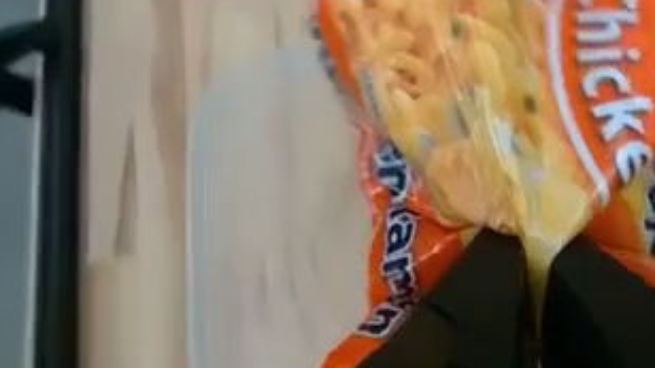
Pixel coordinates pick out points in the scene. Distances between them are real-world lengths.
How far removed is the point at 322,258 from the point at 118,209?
17.2 cm

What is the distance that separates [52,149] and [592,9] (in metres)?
0.519

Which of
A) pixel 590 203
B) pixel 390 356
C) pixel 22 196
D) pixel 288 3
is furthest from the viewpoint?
pixel 22 196

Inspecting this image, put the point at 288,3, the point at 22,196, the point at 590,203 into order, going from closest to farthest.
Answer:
the point at 590,203
the point at 288,3
the point at 22,196

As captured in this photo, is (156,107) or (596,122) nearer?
(596,122)

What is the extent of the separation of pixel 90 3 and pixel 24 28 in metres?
0.054

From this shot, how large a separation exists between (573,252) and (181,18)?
19.96 inches

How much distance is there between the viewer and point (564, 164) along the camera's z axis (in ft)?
0.320

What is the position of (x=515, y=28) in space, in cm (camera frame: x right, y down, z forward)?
(3.0, -2.5, 10.5)

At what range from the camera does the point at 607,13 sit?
10.5 cm

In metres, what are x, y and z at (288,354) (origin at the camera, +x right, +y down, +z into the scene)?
(-0.021, 0.104, 0.442)

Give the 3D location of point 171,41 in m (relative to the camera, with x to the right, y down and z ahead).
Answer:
(-0.116, -0.110, 0.553)

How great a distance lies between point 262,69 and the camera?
507 mm

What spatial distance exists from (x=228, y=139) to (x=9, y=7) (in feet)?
5.768

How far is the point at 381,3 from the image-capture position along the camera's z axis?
112 millimetres

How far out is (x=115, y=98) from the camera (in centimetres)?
56.3

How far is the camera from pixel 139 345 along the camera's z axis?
0.496 m

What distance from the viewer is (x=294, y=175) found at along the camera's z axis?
0.473m

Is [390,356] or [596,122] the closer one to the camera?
[390,356]

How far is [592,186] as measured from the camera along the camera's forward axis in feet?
0.316

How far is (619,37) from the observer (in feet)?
0.340

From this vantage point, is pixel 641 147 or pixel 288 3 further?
pixel 288 3
